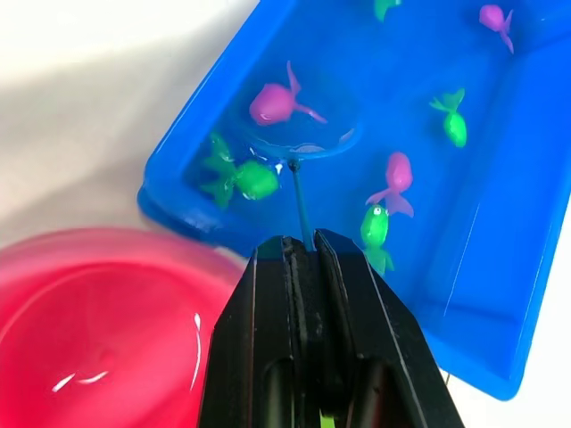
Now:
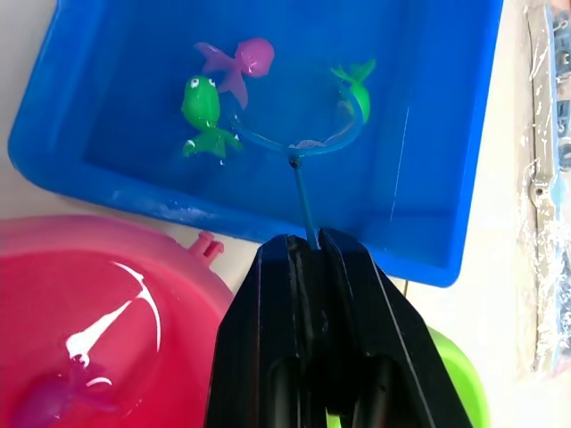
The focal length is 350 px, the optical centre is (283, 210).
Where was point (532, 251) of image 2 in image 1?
out of view
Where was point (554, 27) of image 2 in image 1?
out of view
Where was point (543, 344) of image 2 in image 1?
out of view
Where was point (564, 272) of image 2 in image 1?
out of view
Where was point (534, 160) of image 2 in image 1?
out of view
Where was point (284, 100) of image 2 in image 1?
[362, 166]
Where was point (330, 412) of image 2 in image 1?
on the gripper
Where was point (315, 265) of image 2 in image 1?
on the gripper
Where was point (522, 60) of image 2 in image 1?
out of view
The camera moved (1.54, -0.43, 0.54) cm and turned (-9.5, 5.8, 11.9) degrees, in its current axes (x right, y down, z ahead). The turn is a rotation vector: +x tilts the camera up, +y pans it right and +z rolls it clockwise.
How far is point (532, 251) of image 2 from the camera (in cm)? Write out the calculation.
Same point in image 1: out of view, so can't triangulate
Depth ~ 35.3 cm
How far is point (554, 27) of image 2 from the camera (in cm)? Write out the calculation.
Same point in image 1: out of view, so can't triangulate
Depth ~ 36.6 cm
